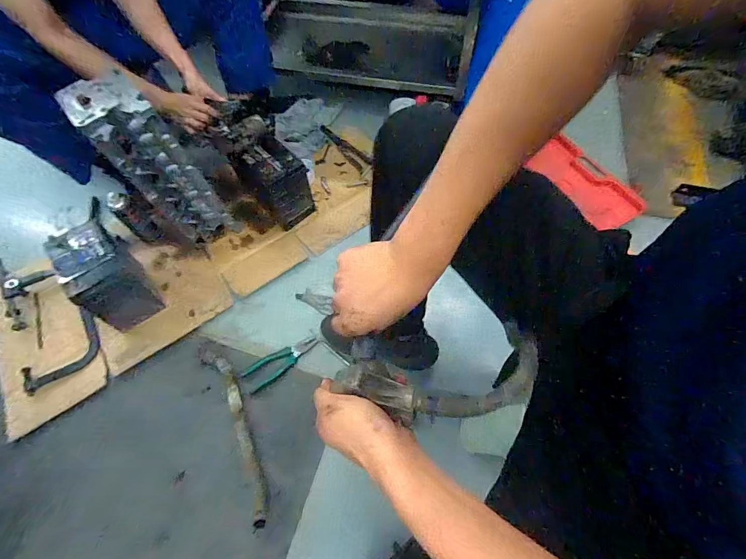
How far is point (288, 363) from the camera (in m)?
0.895
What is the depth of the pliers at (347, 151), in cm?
123.5
